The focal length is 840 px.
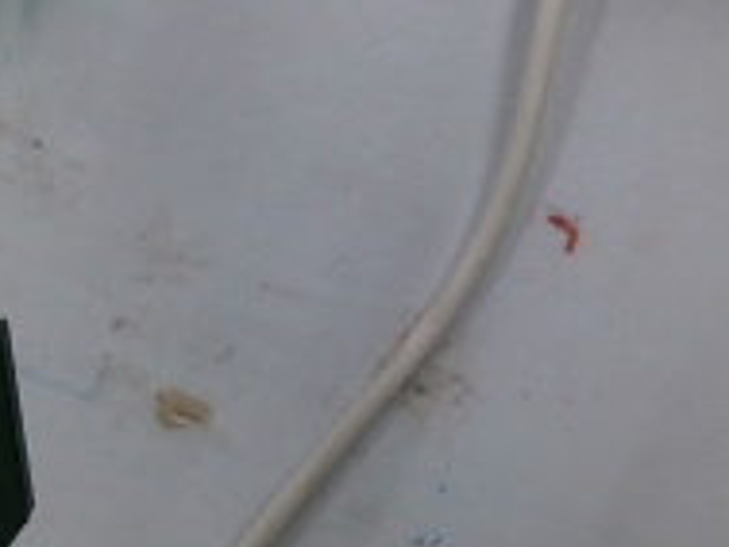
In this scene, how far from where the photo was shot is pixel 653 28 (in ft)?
0.717

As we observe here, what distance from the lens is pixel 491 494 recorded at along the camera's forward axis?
0.226 metres

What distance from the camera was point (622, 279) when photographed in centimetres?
22.2

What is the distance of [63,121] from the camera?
22.1 cm

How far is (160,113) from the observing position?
0.725ft

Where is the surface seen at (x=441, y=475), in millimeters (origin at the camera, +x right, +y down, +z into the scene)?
(21, 55, 226)

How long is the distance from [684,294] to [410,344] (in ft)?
0.241

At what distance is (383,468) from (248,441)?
0.123ft

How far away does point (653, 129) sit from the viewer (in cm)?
22.0

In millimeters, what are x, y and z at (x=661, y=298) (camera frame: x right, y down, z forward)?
(78, 7, 222)

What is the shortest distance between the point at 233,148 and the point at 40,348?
0.248 feet

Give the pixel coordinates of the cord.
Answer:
(437, 329)

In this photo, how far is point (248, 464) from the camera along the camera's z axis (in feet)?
0.741

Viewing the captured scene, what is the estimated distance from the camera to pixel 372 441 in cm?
22.5

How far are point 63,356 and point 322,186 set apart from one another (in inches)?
3.30
